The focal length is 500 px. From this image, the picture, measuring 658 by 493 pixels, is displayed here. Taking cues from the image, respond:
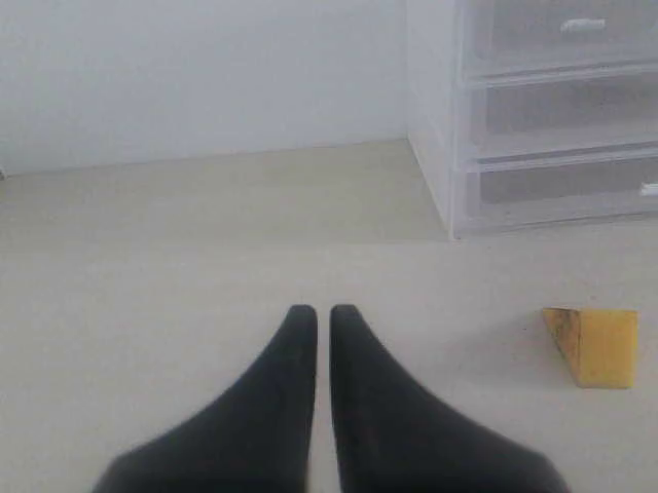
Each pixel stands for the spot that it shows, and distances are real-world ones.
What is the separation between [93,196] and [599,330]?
568 millimetres

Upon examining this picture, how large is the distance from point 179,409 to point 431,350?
6.97 inches

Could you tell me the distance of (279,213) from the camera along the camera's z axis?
0.553m

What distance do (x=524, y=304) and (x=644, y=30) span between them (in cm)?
22.4

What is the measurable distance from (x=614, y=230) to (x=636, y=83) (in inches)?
5.22

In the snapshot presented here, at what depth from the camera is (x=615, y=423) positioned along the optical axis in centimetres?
29.9

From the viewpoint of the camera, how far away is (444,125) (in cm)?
45.1

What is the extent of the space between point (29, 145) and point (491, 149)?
59.9cm

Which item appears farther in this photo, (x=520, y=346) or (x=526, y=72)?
(x=526, y=72)

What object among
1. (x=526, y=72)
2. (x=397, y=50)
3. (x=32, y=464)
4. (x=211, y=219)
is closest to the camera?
(x=32, y=464)

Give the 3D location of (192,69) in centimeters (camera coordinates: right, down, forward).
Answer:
(-16.7, -19.2, 63.2)

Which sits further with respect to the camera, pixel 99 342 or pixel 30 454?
pixel 99 342

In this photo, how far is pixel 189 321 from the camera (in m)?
0.414

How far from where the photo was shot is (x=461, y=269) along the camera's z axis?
43.6 centimetres

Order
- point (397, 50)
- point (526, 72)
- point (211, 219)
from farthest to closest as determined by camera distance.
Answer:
1. point (397, 50)
2. point (211, 219)
3. point (526, 72)

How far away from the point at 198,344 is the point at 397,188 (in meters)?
0.288

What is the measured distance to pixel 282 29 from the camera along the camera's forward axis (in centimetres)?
60.7

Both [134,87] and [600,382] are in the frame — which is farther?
[134,87]

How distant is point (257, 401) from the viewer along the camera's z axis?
0.073m

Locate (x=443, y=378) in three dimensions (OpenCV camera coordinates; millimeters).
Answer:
(78, 103, 340)

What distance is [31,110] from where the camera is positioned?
661 mm

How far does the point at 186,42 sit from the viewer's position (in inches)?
24.20

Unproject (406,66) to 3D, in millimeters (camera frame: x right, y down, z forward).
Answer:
(99, -196, 630)
